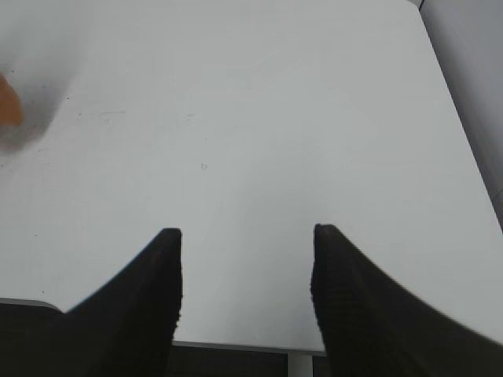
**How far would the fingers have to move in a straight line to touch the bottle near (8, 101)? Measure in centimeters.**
Around 38.8 cm to the bottle near (8, 101).

